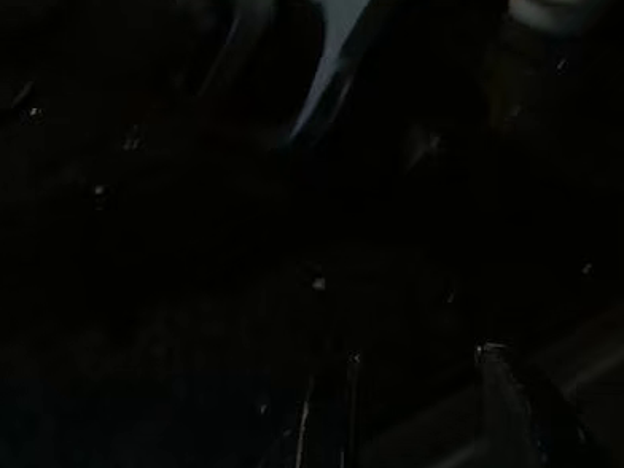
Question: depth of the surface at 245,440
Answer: 18.5 centimeters

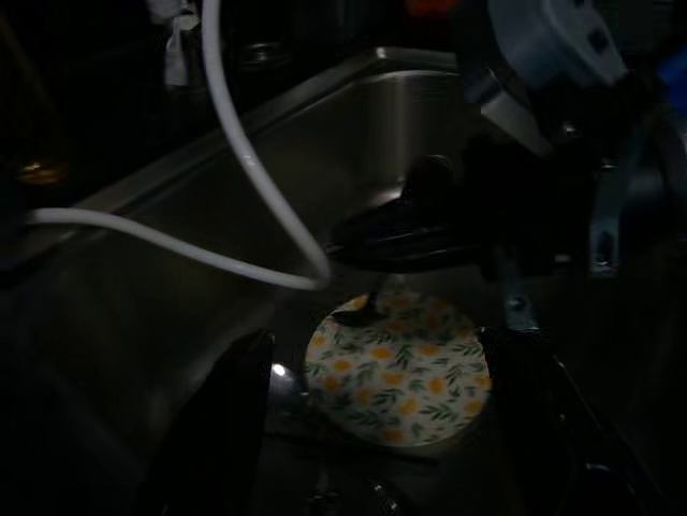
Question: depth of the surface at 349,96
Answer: 48.7 centimeters

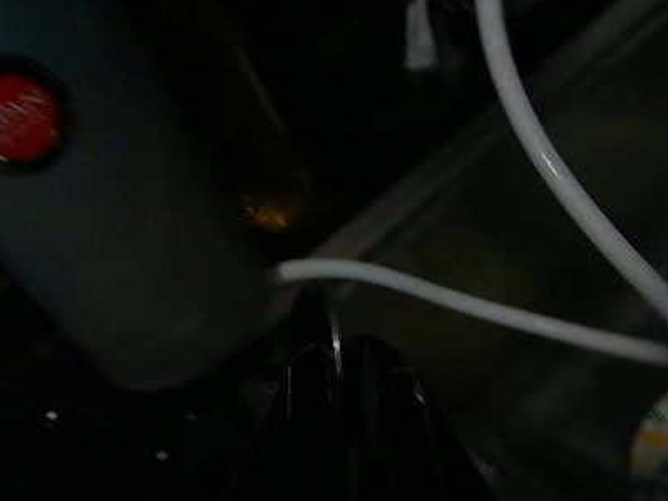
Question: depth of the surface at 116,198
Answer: 28.9 centimeters

